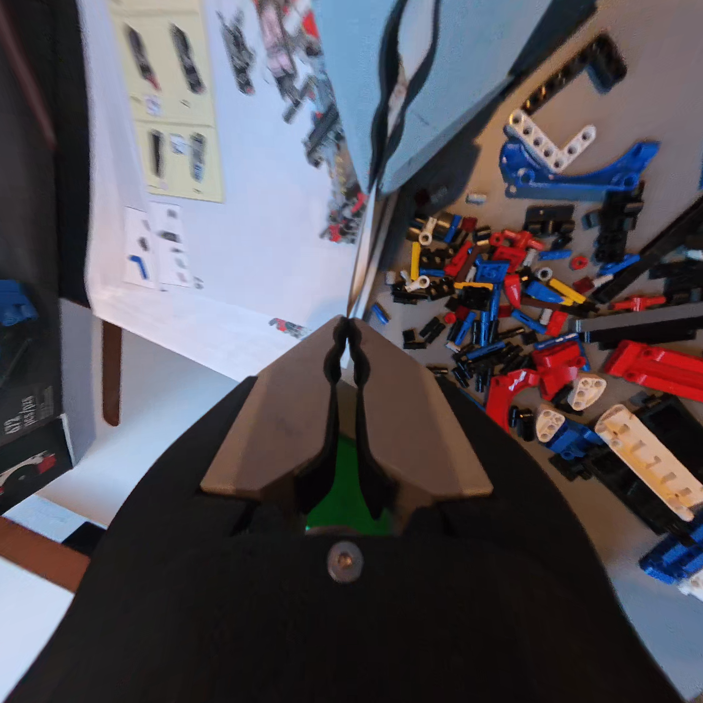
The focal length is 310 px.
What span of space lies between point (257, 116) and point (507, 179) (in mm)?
145

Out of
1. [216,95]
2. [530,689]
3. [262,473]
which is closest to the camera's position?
[530,689]

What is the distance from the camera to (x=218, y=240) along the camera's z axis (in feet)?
0.682

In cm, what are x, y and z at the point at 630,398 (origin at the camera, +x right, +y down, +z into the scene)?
(18.4, 3.1, 20.4)

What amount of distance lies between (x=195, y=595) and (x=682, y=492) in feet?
0.999

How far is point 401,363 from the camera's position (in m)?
0.101

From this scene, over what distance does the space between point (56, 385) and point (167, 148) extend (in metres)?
0.253

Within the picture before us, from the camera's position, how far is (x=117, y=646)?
0.136 feet

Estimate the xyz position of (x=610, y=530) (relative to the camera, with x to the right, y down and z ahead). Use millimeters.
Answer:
(199, 137, 240)

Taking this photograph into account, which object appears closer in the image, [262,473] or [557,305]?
[262,473]

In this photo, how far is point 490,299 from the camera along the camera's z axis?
0.644 ft

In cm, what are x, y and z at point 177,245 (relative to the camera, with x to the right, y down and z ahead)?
(-12.4, -7.6, 21.6)

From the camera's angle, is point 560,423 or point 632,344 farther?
point 560,423

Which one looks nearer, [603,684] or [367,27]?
[603,684]

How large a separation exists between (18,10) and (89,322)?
20.0 cm

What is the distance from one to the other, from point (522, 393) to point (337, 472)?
0.458 ft

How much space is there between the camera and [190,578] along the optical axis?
48 millimetres

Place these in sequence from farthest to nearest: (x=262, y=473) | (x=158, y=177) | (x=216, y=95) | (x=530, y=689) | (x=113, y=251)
(x=113, y=251) → (x=158, y=177) → (x=216, y=95) → (x=262, y=473) → (x=530, y=689)

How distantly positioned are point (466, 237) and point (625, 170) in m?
0.083

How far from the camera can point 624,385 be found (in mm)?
202

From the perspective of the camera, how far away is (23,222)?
0.715 feet

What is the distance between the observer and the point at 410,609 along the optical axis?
4.5 centimetres

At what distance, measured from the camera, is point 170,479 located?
0.066 meters
